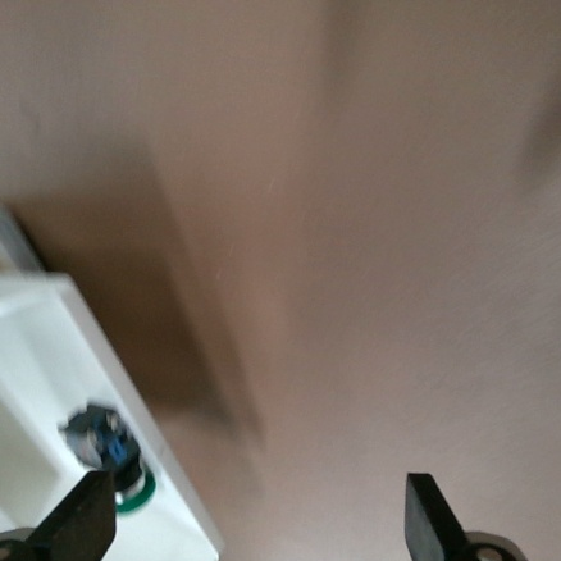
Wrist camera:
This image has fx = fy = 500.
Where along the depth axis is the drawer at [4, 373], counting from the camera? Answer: 44.6 cm
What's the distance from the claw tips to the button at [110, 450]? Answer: 21.4 cm
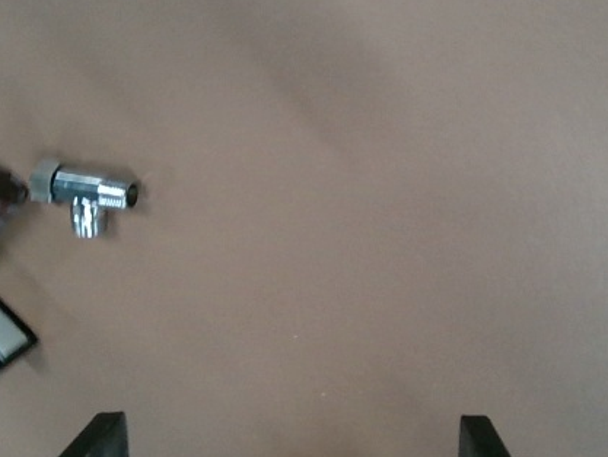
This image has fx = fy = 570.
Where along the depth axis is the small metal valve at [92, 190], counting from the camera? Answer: 32.0 cm
